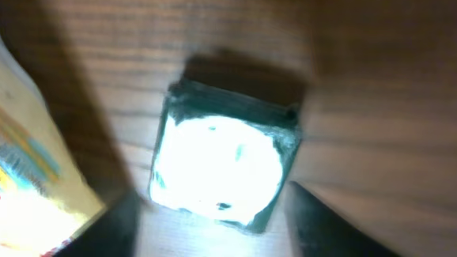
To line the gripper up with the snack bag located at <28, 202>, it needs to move 82 millimeters to the left.
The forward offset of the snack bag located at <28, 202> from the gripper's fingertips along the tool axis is 17 millimeters.
